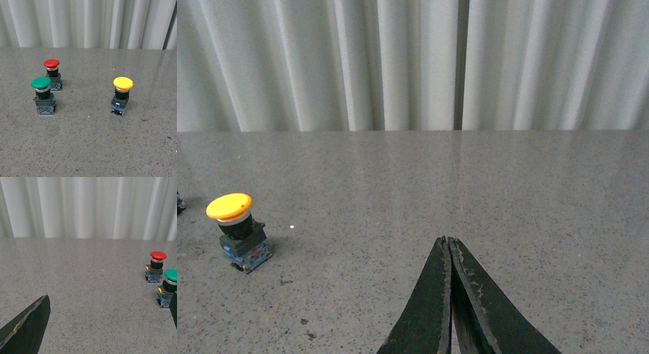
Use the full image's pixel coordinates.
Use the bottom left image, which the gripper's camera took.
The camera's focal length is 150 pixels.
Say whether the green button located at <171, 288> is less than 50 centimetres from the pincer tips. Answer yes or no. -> yes
